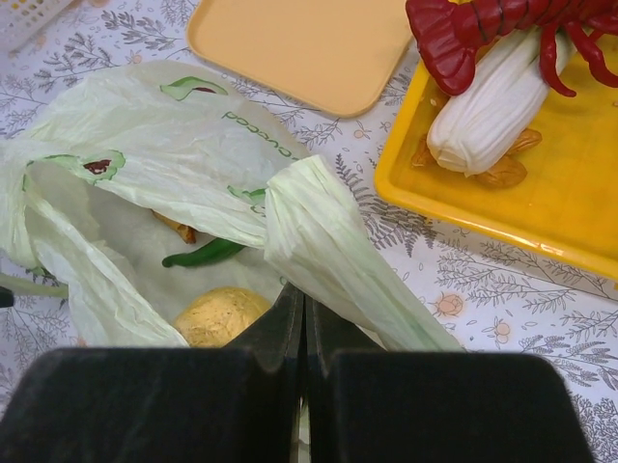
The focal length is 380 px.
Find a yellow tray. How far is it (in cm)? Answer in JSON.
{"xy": [329, 53], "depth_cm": 37.0}
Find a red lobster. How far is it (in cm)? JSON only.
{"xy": [451, 31], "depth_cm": 27.1}
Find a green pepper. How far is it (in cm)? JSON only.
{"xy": [219, 250], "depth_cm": 34.0}
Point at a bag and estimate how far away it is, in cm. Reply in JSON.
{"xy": [157, 135], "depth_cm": 23.4}
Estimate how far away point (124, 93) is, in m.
0.25
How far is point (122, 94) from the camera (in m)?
0.25
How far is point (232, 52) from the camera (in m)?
0.39
